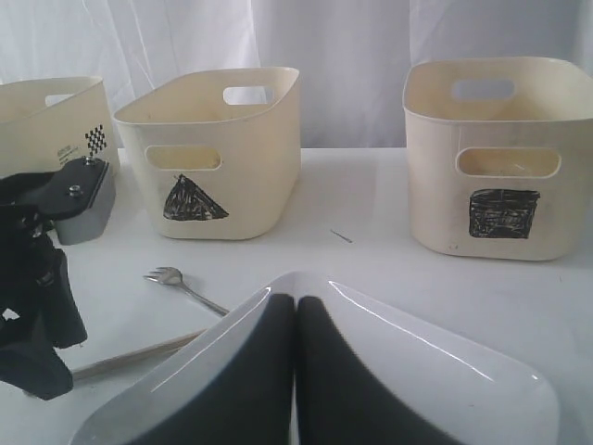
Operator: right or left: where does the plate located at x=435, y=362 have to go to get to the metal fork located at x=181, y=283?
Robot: Left.
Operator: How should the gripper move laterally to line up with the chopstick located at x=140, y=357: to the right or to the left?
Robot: Left.
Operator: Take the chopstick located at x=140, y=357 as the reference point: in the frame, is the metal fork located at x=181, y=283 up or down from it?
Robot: Up.
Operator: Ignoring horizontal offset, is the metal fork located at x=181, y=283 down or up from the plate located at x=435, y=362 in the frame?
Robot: Up.
